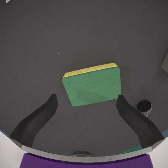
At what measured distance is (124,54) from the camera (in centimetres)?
14.4

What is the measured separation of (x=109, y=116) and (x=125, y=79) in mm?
108

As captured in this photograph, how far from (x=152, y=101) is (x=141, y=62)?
12.8 cm

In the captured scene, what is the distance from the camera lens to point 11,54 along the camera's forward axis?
146mm

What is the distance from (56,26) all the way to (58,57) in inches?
2.21

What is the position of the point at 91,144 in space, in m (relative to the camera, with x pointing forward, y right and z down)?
(0.312, 0.026, 0.248)

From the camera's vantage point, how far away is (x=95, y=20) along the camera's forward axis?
0.119m

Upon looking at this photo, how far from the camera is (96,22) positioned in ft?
0.397

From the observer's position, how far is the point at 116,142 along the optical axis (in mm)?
310

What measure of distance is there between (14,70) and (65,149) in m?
0.410

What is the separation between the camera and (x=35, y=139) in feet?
1.087

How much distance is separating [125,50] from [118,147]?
0.424 m

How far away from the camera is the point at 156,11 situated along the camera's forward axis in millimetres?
92

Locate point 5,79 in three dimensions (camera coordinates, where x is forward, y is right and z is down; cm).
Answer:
(17.7, -20.9, -1.1)

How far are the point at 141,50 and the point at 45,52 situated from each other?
17.8 centimetres

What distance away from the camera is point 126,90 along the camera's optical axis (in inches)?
7.12

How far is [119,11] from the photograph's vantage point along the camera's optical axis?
108mm

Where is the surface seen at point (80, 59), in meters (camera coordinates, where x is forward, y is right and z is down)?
(0.153, -0.005, -0.042)
